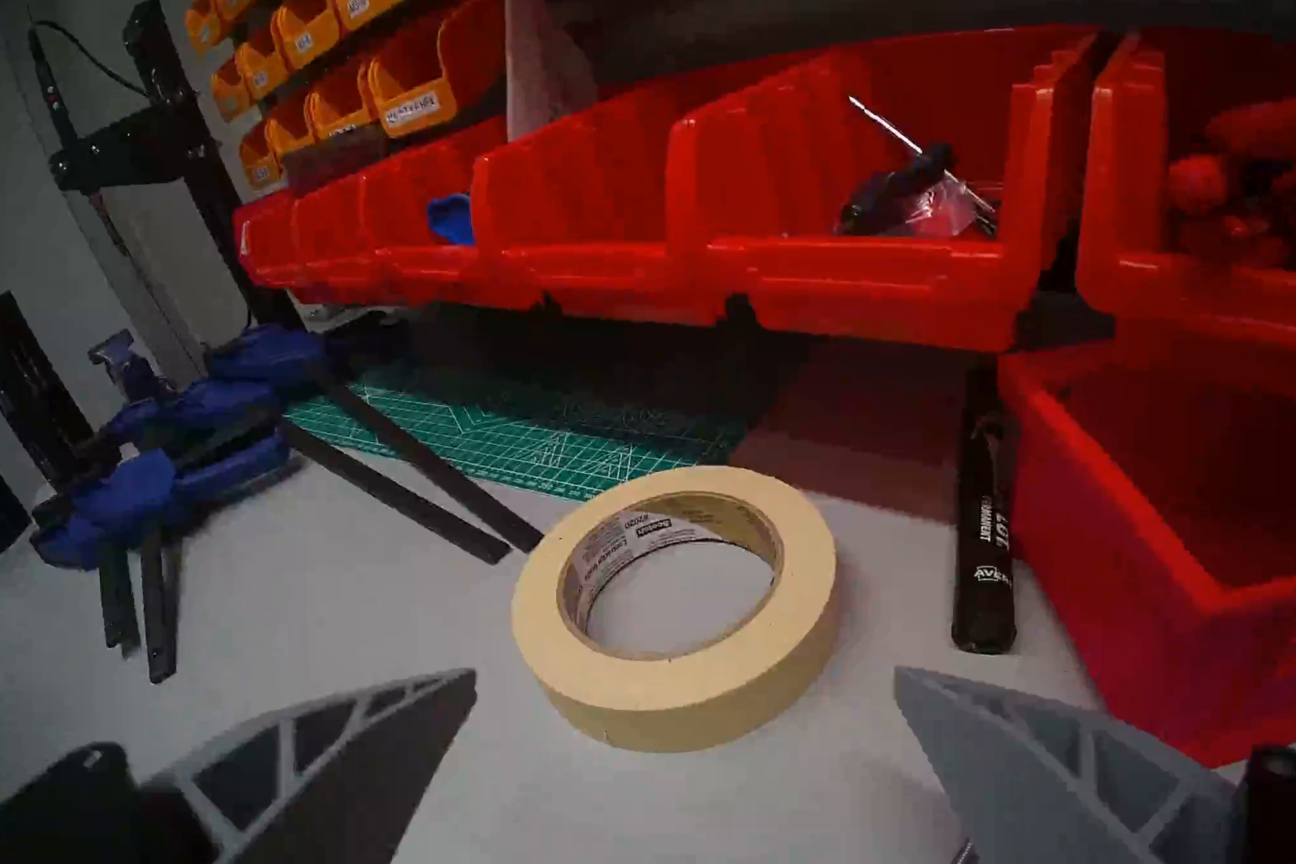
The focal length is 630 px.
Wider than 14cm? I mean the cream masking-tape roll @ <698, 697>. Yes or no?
no
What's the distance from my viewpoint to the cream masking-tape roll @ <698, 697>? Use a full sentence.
The range from the camera to the cream masking-tape roll @ <698, 697> is 17.6cm.
